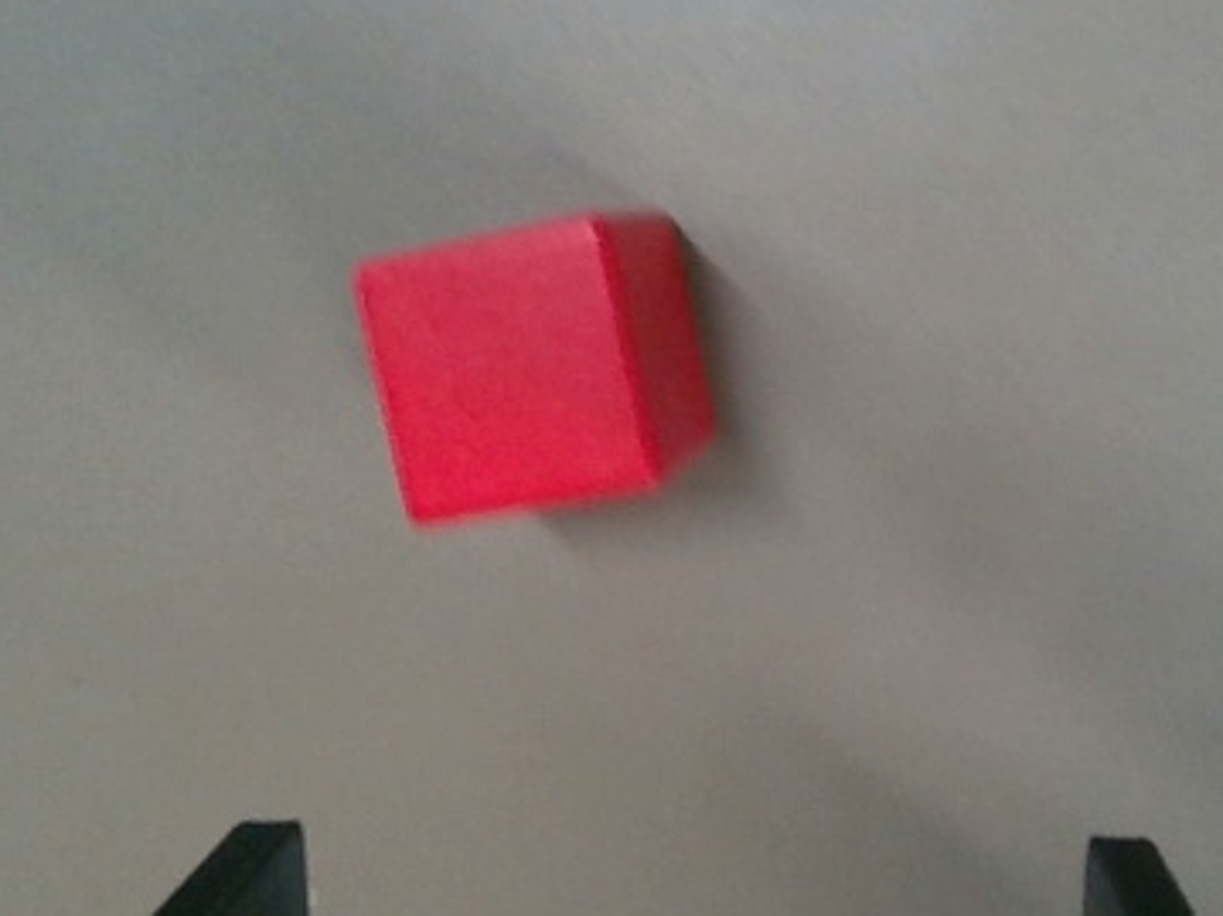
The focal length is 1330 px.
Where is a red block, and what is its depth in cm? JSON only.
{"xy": [533, 352], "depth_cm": 23.6}
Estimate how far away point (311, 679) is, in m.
0.311
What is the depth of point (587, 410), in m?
0.237
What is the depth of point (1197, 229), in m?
0.262
